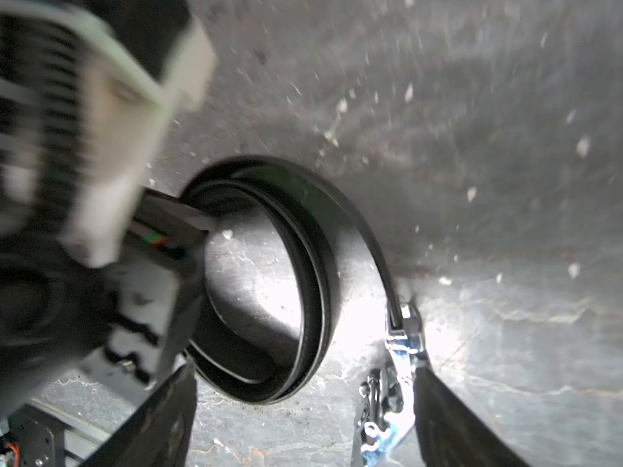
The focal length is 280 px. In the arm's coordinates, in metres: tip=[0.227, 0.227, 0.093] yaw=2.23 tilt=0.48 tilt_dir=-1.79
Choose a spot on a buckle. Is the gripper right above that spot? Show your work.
Buckle: pixel (401, 336)
Where the gripper would land: (356, 293)
Offset right in the image ≈ 0.028 m
Offset up in the image ≈ -0.016 m
Image right, in the arm's axes = (cos(yaw), sin(yaw)) = (cos(2.23), sin(2.23)) = (-0.612, 0.790)
Image up, in the arm's axes = (-sin(yaw), cos(yaw)) = (-0.790, -0.612)
Move = offset right × image right + offset up × image up = 0.028 × (-0.612, 0.790) + (-0.016) × (-0.790, -0.612) = (-0.004, 0.032) m
Target = tip + move = (0.227, 0.227) + (-0.004, 0.032) = (0.223, 0.259) m
Distance to move = √((-0.004)² + 0.032²) = 0.032 m
Lined up (within 0.02 m)? 0.032 ≥ 0.02, so no
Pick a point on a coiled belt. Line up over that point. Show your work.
Coiled belt: pixel (311, 247)
Where the gripper would land: (356, 293)
Offset right in the image ≈ -0.024 m
Offset up in the image ≈ 0.029 m
Image right, in the arm's axes = (cos(yaw), sin(yaw)) = (cos(2.23), sin(2.23)) = (-0.612, 0.790)
Image up, in the arm's axes = (-sin(yaw), cos(yaw)) = (-0.790, -0.612)
Move = offset right × image right + offset up × image up = -0.024 × (-0.612, 0.790) + 0.029 × (-0.790, -0.612) = (-0.008, -0.037) m
Target = tip + move = (0.227, 0.227) + (-0.008, -0.037) = (0.219, 0.190) m
Distance to move = √((-0.008)² + (-0.037)²) = 0.038 m
Lined up to begin with (within 0.02 m)? 0.038 ≥ 0.02, so no
